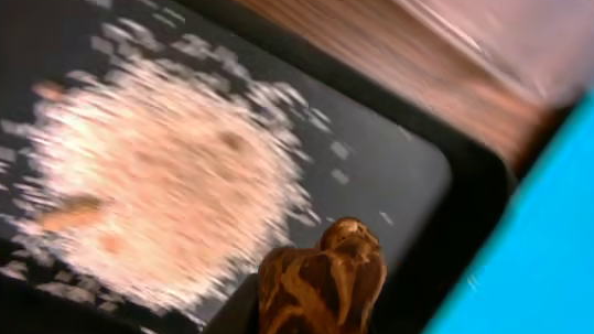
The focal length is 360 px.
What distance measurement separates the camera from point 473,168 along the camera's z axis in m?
0.16

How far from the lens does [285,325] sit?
0.07 metres

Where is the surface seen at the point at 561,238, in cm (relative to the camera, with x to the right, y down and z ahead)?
(14.4, 3.9, 18.8)

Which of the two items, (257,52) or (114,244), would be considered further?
(114,244)

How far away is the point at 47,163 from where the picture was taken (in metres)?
0.18

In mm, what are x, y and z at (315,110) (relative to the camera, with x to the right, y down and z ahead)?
(9, -27, 171)

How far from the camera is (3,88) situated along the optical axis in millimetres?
168

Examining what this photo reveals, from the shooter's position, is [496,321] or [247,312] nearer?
[247,312]

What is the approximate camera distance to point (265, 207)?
182 millimetres

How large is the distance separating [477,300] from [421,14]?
15.6 cm

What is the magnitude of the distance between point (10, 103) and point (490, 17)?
226 mm

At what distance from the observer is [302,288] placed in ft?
0.23

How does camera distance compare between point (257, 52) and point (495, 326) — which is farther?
point (495, 326)

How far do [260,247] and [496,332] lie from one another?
0.15m

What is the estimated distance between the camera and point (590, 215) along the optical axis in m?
0.18

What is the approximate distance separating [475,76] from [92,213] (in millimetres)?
200

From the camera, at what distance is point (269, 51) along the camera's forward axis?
165mm

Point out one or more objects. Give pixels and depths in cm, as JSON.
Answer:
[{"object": "rice", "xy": [154, 196], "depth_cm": 17.9}]
